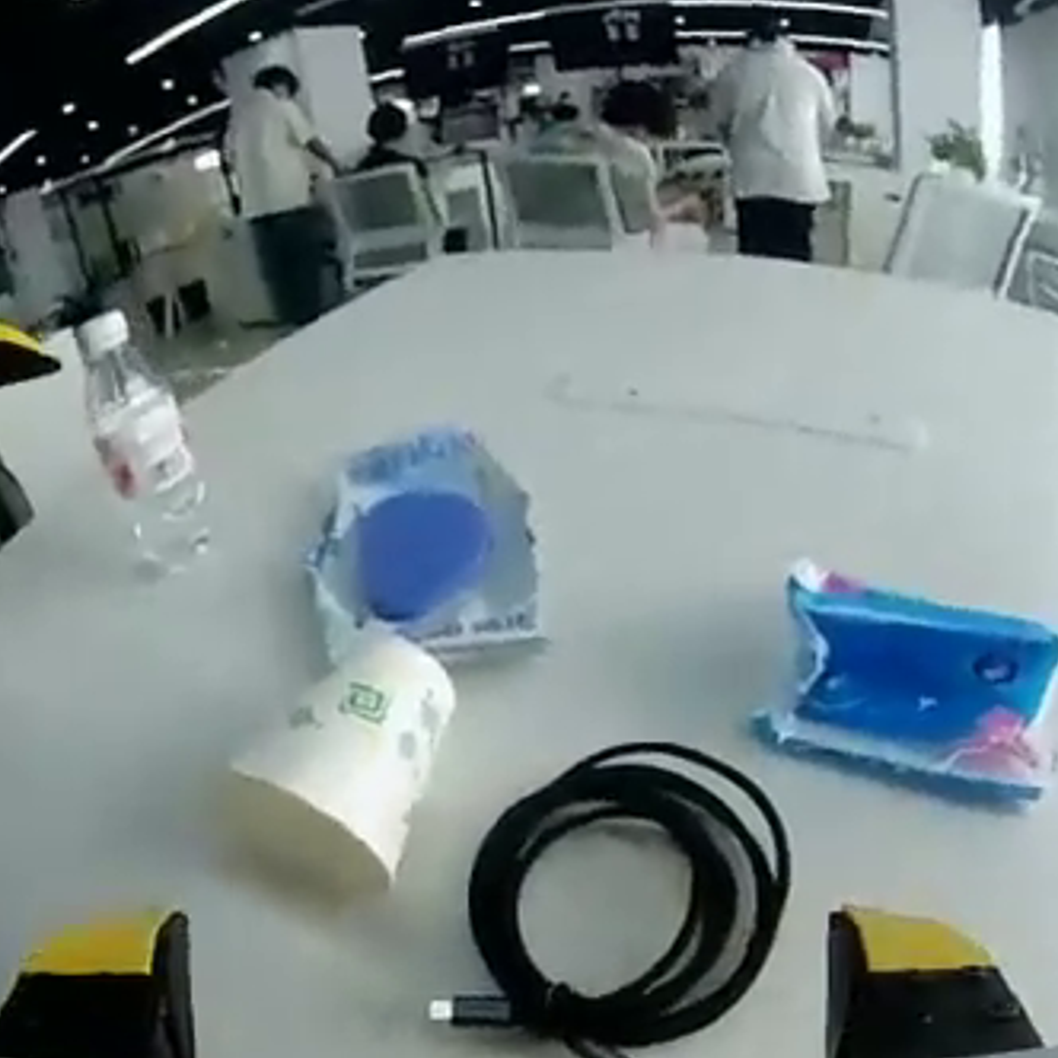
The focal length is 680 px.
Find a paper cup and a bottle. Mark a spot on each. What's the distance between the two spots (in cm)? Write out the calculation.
Paper cup: pixel (323, 795), depth: about 20.3 cm
Bottle: pixel (132, 406), depth: about 34.3 cm
Difference across the image: about 24.8 cm
Depth difference = 34.3 - 20.3 = 14.0 cm
Total distance = sqrt(difference across the image^2 + depth difference^2) = sqrt(24.8^2 + 14.0^2) = 28.5 cm
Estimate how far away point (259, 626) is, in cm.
36.2
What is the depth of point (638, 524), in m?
0.38
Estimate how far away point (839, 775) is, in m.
0.24
